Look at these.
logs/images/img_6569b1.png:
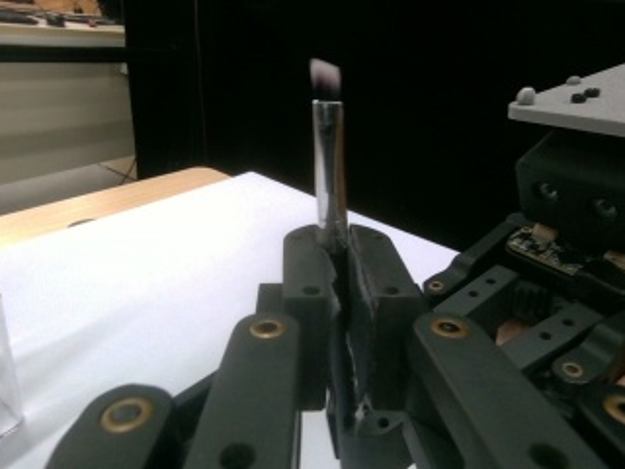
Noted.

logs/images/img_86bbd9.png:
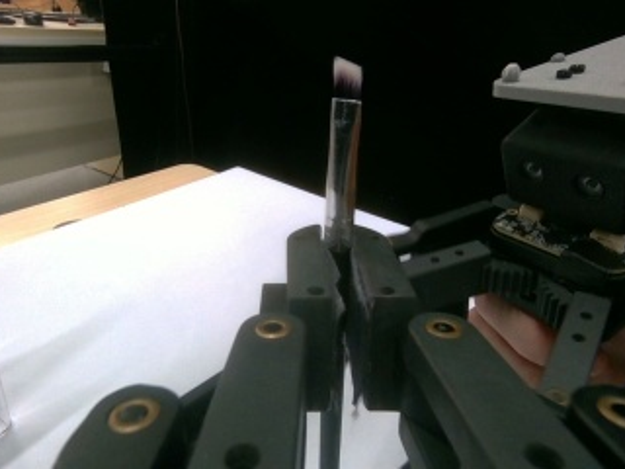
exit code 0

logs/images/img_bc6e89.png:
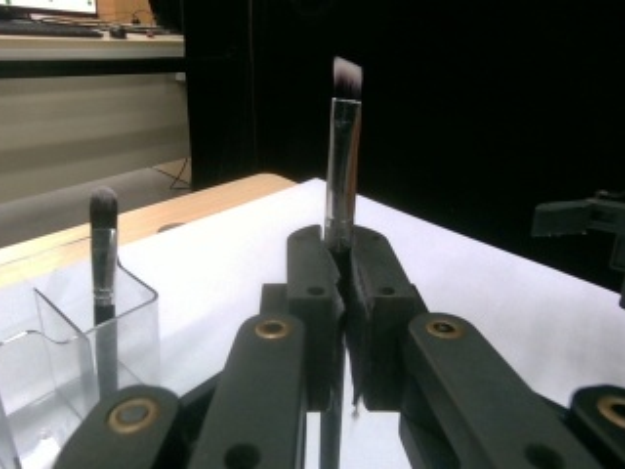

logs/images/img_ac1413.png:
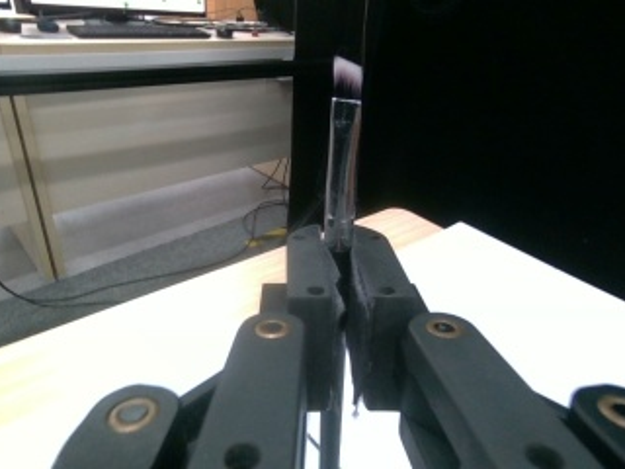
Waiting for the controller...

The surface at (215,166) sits 1.627 m from the camera.
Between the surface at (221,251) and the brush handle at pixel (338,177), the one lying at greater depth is the surface at (221,251).
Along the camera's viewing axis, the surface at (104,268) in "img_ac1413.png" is 1.500 m out.
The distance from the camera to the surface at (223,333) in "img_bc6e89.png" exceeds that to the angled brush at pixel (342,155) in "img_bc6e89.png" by 0.243 m.
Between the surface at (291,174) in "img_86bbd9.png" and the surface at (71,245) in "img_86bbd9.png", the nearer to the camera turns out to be the surface at (71,245) in "img_86bbd9.png".
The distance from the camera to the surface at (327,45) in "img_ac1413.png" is 1.205 m.
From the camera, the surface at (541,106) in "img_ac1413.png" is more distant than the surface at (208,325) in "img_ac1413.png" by 0.564 m.
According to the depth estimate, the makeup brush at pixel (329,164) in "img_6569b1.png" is 0.092 m from the camera.
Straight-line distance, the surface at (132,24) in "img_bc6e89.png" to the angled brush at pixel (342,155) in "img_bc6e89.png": 2.099 m.
